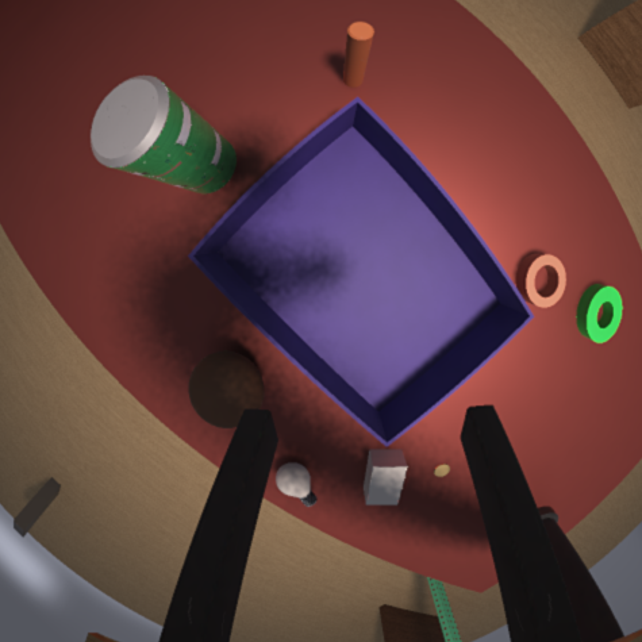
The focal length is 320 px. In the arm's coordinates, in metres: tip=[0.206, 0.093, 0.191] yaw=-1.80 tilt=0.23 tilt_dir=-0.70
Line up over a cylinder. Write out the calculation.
Cylinder: at (357, 53)
Where the gripper would land: (344, 303)
Offset right in the picture ≈ 0.012 m
Offset up in the picture ≈ 0.195 m
Picture right, in the arm's axes = (cos(yaw), sin(yaw)) = (cos(-1.80), sin(-1.80)) = (-0.227, -0.974)
Picture up, in the arm's axes = (-sin(yaw), cos(yaw)) = (0.974, -0.227)
Move = offset right · picture right + offset up · picture up = 0.012 · (-0.227, -0.974) + 0.195 · (0.974, -0.227) = (0.187, -0.056) m
New position = tip + move = (0.206, 0.093) + (0.187, -0.056) = (0.393, 0.037) m
Length of the move = √(0.187² + (-0.056)²) = 0.195 m
Lined up before moving (within 0.02 m)? 0.195 ≥ 0.02, so no
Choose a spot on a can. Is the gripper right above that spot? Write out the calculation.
Can: at (160, 138)
Where the gripper would land: (344, 303)
Offset right in the picture ≈ -0.093 m
Offset up in the picture ≈ 0.114 m
Picture right, in the arm's axes = (cos(yaw), sin(yaw)) = (cos(-1.80), sin(-1.80)) = (-0.227, -0.974)
Picture up, in the arm's axes = (-sin(yaw), cos(yaw)) = (0.974, -0.227)
Move = offset right · picture right + offset up · picture up = -0.093 · (-0.227, -0.974) + 0.114 · (0.974, -0.227) = (0.132, 0.065) m
New position = tip + move = (0.206, 0.093) + (0.132, 0.065) = (0.338, 0.158) m
Length of the move = √(0.132² + 0.065²) = 0.147 m
Lined up (within 0.02 m)? 0.147 ≥ 0.02, so no
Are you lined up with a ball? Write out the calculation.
Ball: at (225, 388)
Where the gripper would land: (344, 303)
Offset right in the picture ≈ -0.095 m
Offset up in the picture ≈ -0.049 m
Picture right, in the arm's axes = (cos(yaw), sin(yaw)) = (cos(-1.80), sin(-1.80)) = (-0.227, -0.974)
Picture up, in the arm's axes = (-sin(yaw), cos(yaw)) = (0.974, -0.227)
Move = offset right · picture right + offset up · picture up = -0.095 · (-0.227, -0.974) + (-0.049) · (0.974, -0.227) = (-0.026, 0.104) m
New position = tip + move = (0.206, 0.093) + (-0.026, 0.104) = (0.180, 0.197) m
Length of the move = √((-0.026)² + 0.104²) = 0.107 m
Lined up (within 0.02 m)? 0.107 ≥ 0.02, so no
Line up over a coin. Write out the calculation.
Coin: at (441, 469)
Where the gripper would land: (344, 303)
Offset right in the picture ≈ 0.103 m
Offset up in the picture ≈ -0.198 m
Picture right, in the arm's axes = (cos(yaw), sin(yaw)) = (cos(-1.80), sin(-1.80)) = (-0.227, -0.974)
Picture up, in the arm's axes = (-sin(yaw), cos(yaw)) = (0.974, -0.227)
Move = offset right · picture right + offset up · picture up = 0.103 · (-0.227, -0.974) + (-0.198) · (0.974, -0.227) = (-0.216, -0.055) m
New position = tip + move = (0.206, 0.093) + (-0.216, -0.055) = (-0.010, 0.038) m
Length of the move = √((-0.216)² + (-0.055)²) = 0.223 m
Lined up before moving (within 0.02 m)? 0.223 ≥ 0.02, so no
